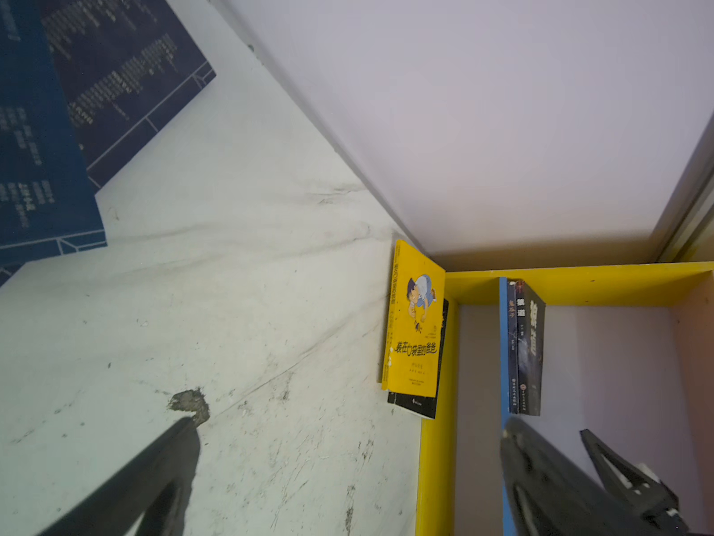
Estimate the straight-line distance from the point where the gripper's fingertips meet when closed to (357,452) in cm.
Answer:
32.1

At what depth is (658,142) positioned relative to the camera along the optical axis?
331mm

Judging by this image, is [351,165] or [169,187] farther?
[351,165]

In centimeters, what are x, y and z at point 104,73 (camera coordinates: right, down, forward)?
(-14.0, -10.1, 16.5)

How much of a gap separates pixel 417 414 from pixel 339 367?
227mm

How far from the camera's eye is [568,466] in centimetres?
7.5

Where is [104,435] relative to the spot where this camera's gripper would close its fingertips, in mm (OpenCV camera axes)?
(-137, 37, 71)

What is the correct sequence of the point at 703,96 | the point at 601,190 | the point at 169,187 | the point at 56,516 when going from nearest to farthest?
the point at 56,516, the point at 169,187, the point at 703,96, the point at 601,190

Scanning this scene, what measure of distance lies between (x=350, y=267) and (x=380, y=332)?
0.380 feet

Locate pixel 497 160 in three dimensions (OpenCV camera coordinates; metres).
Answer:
(0.184, -0.132, 0.396)

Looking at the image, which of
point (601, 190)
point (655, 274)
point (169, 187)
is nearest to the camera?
point (169, 187)

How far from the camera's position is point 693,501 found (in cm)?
49.7

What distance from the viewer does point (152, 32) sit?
0.610 ft

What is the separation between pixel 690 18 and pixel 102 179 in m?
0.42

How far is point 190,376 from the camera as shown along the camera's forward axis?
0.21 metres

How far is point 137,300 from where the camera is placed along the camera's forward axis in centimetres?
18.2

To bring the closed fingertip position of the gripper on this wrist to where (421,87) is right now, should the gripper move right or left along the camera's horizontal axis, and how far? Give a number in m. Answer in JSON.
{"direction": "right", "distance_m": 0.070}

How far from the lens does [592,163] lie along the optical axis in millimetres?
375

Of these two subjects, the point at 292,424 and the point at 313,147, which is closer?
the point at 292,424

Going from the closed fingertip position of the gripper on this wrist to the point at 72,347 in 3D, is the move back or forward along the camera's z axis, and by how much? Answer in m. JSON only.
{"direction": "forward", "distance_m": 0.062}

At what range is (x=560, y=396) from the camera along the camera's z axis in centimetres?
61.9

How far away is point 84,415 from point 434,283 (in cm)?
47.1

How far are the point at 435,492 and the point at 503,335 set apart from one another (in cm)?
30.5

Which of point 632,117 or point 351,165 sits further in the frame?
point 351,165

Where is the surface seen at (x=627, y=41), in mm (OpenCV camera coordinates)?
(224, -174, 249)

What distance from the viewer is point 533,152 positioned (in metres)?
0.37

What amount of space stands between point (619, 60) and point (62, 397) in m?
0.46
